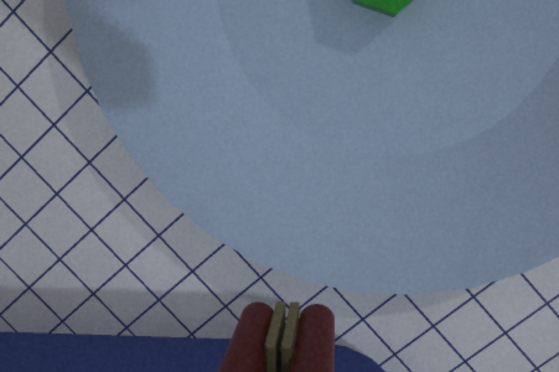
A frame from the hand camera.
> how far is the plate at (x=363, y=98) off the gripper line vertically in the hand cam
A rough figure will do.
up 42 mm
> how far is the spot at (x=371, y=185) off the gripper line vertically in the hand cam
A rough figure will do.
up 11 mm
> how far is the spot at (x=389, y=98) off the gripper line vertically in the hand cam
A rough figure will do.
up 42 mm
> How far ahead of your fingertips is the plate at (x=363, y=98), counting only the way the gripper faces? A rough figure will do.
about 90 mm
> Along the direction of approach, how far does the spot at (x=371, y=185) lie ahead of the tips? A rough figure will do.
about 86 mm
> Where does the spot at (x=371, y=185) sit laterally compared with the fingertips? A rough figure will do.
right 21 mm
